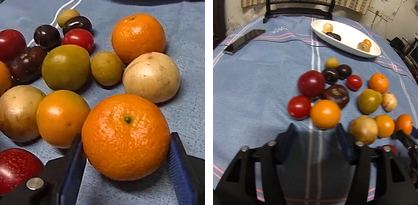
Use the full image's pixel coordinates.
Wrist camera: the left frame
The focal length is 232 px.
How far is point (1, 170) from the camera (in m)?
0.107
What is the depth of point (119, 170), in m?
0.100
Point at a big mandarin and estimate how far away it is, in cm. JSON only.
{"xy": [125, 136], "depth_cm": 10.1}
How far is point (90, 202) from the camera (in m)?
0.121
